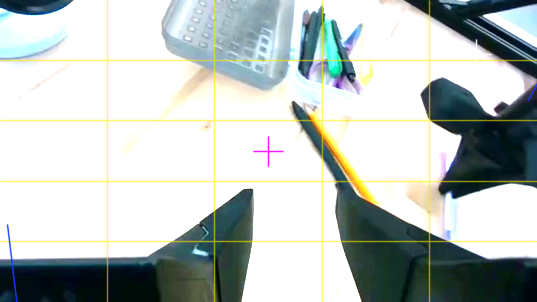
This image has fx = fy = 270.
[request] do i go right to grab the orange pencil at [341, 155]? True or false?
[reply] true
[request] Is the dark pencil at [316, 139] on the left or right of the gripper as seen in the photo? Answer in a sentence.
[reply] To grasp the dark pencil at [316, 139], the jaws have to slide right.
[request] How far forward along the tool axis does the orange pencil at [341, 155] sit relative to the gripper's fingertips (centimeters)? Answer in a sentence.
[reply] In the gripper's forward direction, the gap from the tips to the orange pencil at [341, 155] measures 18.0 centimeters.
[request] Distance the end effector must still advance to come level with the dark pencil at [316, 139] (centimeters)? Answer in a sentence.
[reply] The fingertips would come level with the dark pencil at [316, 139] after a forward move of 18.4 centimeters.
